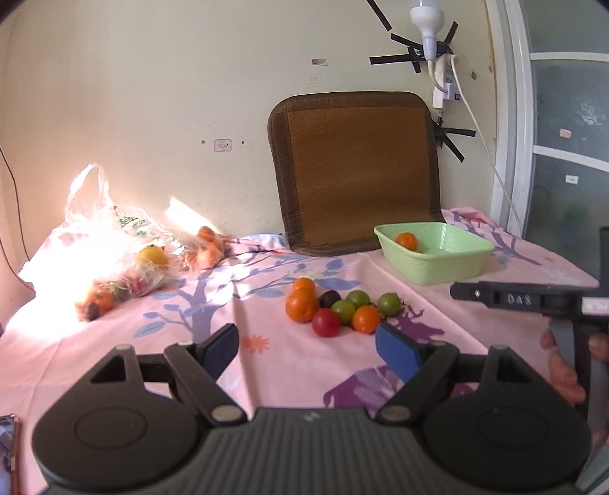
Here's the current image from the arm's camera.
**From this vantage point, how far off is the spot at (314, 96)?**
About 51.8 cm

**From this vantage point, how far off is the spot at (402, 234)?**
About 50.2 cm

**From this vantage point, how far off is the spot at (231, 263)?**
About 50.5 cm

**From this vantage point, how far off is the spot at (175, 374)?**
About 7.5 cm

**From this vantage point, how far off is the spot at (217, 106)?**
About 48.6 cm

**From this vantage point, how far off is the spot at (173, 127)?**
About 47.6 cm

